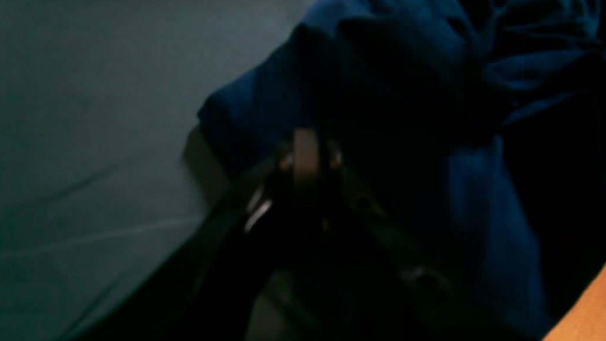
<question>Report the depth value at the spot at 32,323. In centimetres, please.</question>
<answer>About 12.7 centimetres.</answer>
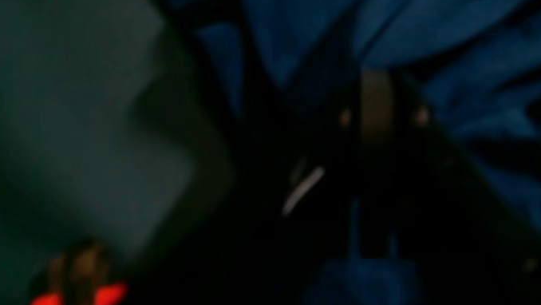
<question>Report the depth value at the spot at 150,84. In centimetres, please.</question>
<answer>About 19.5 centimetres.</answer>
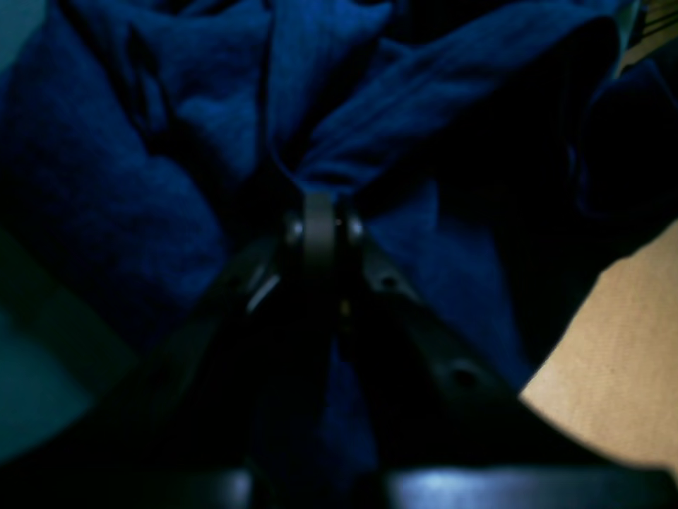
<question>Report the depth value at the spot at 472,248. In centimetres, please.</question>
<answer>About 15.5 centimetres.</answer>
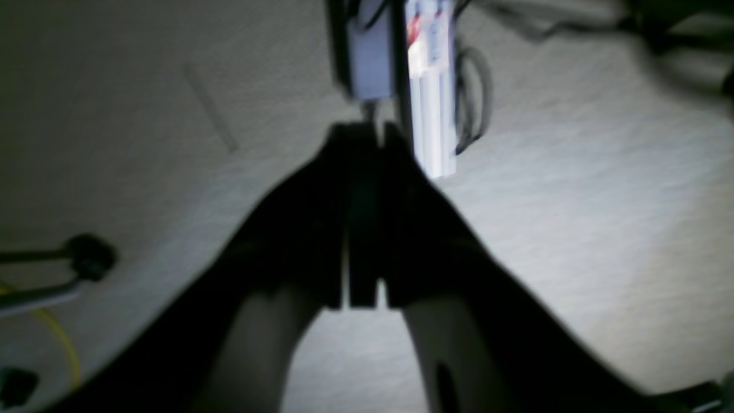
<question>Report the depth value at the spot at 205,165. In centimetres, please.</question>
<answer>About 74.1 centimetres.</answer>
